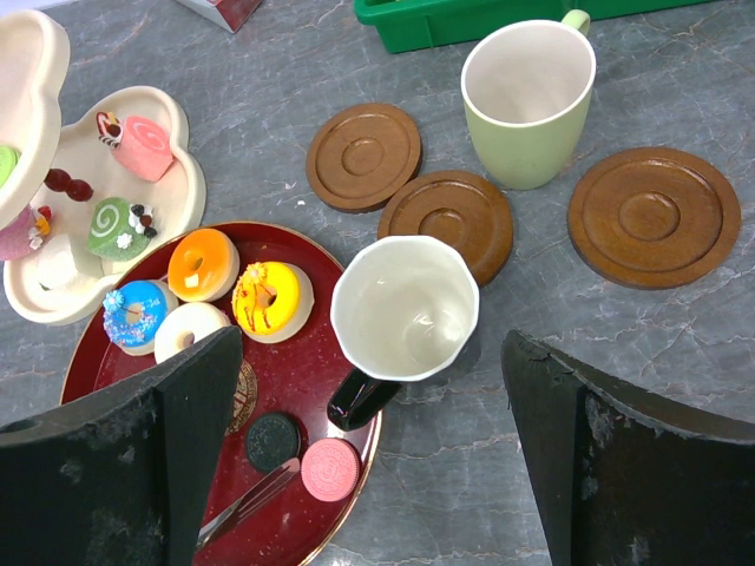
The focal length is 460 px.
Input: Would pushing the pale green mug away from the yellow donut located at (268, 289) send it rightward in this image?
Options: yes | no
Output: yes
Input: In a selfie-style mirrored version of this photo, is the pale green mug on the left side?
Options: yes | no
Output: yes
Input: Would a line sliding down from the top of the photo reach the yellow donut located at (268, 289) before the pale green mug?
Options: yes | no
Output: no
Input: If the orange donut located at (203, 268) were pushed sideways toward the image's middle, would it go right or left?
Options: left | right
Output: right
